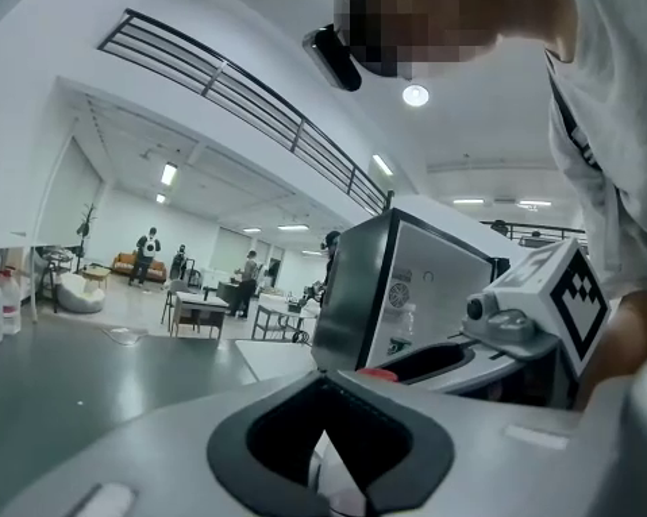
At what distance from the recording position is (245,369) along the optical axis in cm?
187.2

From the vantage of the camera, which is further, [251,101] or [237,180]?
[237,180]

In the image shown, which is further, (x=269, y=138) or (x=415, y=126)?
(x=415, y=126)

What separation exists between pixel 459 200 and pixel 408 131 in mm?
3630

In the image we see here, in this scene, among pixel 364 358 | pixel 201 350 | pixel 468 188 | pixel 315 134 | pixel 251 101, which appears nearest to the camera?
pixel 364 358

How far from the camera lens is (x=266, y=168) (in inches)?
105.81

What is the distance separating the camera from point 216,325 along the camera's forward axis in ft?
8.21

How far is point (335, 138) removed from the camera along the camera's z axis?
3.96m

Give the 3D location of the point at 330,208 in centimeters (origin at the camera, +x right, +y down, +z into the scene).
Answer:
(12.4, -92.8, 370.3)

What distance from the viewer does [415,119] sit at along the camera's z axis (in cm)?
466.1

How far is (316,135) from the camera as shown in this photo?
11.721 ft

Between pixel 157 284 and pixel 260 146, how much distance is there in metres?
6.06

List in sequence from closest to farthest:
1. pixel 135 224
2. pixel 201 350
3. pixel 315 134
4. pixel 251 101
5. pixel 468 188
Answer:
pixel 201 350
pixel 251 101
pixel 315 134
pixel 135 224
pixel 468 188

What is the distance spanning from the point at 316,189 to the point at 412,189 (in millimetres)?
4859

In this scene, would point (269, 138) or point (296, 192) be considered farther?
point (296, 192)

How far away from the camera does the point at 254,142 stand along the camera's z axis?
98.50 inches

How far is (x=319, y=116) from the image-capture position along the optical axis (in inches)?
140.81

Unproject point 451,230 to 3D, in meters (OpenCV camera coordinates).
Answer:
(2.819, -0.652, 4.033)

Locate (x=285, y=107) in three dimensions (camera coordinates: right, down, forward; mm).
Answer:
(-623, -2542, 2953)

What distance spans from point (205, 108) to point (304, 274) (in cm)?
625.2

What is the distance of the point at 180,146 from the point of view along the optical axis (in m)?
2.65

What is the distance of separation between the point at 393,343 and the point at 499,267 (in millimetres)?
403

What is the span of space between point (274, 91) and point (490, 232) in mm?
4784
